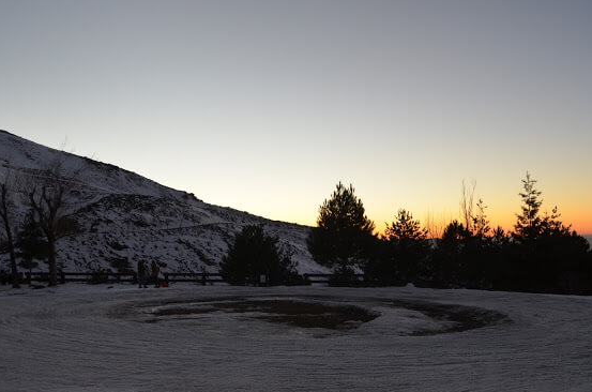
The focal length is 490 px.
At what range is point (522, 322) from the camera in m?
15.7

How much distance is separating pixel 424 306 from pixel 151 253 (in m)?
56.0

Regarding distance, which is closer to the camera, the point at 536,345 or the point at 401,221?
the point at 536,345

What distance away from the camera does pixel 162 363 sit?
9688 mm

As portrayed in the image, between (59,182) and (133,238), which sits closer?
(59,182)

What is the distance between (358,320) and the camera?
55.7ft

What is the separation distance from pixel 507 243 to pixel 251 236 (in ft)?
69.8

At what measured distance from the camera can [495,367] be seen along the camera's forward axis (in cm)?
926

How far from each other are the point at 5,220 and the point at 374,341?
3123cm

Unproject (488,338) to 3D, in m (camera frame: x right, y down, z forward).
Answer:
(4.98, 3.70, 12.77)

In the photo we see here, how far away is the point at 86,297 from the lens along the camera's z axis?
26.3 metres

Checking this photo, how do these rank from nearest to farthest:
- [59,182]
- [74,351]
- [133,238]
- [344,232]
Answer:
1. [74,351]
2. [59,182]
3. [344,232]
4. [133,238]

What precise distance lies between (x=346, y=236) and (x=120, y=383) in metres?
37.7

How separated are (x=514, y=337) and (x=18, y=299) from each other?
2337 cm

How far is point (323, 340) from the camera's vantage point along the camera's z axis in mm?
12640

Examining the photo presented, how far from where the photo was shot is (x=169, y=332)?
13.9m

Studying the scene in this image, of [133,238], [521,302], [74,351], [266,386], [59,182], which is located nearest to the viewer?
[266,386]

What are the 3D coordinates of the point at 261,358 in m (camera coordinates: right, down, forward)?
(-0.72, 3.39, 10.22)

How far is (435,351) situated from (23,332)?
11.2 meters

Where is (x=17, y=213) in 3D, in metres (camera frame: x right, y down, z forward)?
(-40.62, 2.61, 70.62)

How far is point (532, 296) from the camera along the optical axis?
80.3 ft

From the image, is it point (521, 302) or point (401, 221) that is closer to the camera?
point (521, 302)

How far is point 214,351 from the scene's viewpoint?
10978mm
